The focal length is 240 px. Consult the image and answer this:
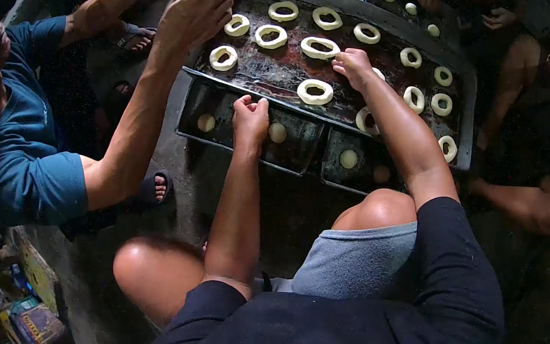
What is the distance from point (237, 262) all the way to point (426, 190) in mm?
307

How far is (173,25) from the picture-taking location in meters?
0.233

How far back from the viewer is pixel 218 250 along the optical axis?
1.162 feet

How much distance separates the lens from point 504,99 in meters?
0.533

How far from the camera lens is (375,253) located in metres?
0.283

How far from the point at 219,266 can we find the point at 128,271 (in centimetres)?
15.0

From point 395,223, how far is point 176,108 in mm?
671

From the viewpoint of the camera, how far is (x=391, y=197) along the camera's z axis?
30.8cm

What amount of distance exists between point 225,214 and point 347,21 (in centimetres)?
59.3

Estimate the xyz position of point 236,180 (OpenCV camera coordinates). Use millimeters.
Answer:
(-62, 14, 376)

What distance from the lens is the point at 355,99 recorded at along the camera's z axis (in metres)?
0.539

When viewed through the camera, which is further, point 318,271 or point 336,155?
point 336,155

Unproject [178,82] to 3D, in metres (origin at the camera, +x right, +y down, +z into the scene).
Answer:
(-0.305, -0.271, 0.652)

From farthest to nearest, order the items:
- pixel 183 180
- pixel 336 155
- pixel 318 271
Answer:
pixel 183 180 > pixel 336 155 > pixel 318 271

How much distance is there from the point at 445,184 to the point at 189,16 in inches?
16.64

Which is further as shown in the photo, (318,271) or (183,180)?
(183,180)

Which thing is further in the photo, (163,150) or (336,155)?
(163,150)

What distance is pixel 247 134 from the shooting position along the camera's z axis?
0.389m

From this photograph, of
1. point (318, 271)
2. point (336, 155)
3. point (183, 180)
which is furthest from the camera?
point (183, 180)

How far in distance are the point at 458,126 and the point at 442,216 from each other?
48.5 centimetres

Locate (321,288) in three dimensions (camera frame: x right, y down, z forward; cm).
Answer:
(7.8, 21.0, 37.7)

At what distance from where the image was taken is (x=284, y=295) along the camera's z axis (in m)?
0.359

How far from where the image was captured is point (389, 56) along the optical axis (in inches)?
22.29
